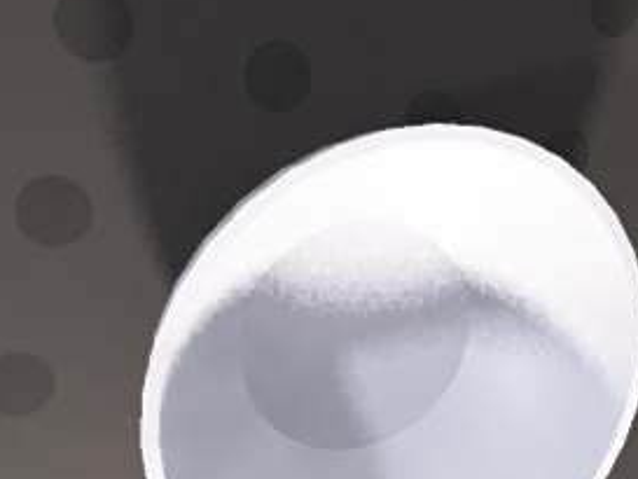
**Question:** Estimate the real-world distance between the bowl at pixel <393, 377> and the spot at <597, 237>. In metres, please. Digits only.
**Answer:** 0.060

**Question:** I'd like the distance from the camera to the bowl at pixel <393, 377>. In metres, please. Digits only.
**Answer:** 0.201

**Question:** how far away is the spot at <585, 1> from the camera in this shot
In metres, please. Digits only.
**Answer:** 0.196

**Question:** What's the range from the camera to the spot at <510, 279>, in metres? Digits only.
**Answer:** 0.196

